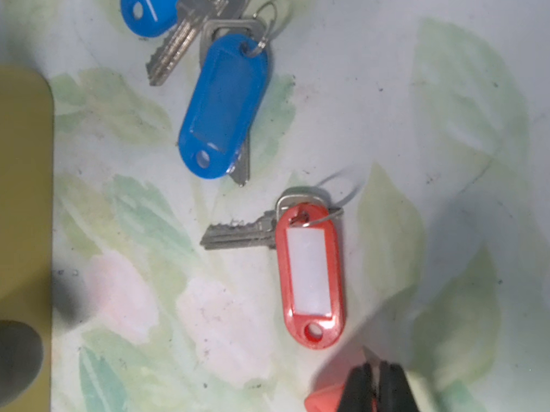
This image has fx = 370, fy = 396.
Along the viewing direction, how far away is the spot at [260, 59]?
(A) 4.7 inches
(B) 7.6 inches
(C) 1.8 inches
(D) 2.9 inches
A
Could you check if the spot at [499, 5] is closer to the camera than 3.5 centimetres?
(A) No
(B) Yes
A
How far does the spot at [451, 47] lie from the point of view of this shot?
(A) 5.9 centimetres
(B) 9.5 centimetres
B
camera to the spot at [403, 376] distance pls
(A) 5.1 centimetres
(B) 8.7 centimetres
B
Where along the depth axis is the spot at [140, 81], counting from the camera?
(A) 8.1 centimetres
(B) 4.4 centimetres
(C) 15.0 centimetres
C
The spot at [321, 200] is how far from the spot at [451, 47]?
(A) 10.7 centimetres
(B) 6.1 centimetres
B
